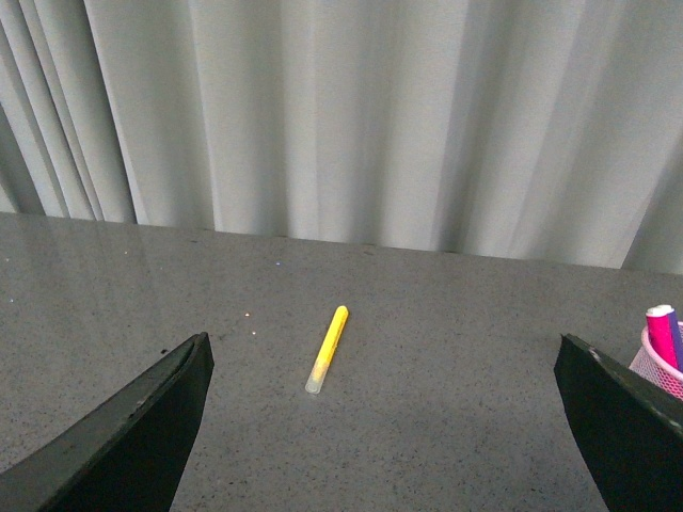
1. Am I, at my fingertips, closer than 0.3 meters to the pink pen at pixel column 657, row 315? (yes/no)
No
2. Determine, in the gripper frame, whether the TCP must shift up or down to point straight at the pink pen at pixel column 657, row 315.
Down
